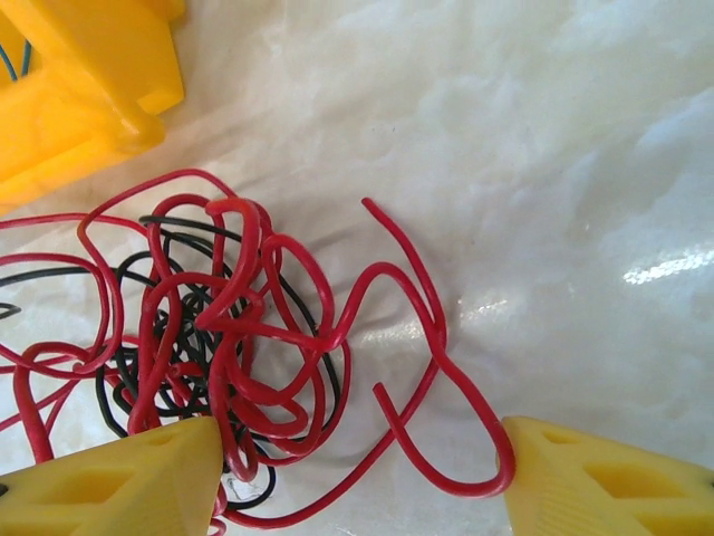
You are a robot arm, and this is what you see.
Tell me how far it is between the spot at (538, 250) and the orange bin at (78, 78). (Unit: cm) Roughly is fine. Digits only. 12
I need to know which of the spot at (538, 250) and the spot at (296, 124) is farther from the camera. spot at (296, 124)
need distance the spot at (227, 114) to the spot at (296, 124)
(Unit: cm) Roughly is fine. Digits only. 3
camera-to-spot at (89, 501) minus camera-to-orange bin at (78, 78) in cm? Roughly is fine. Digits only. -3
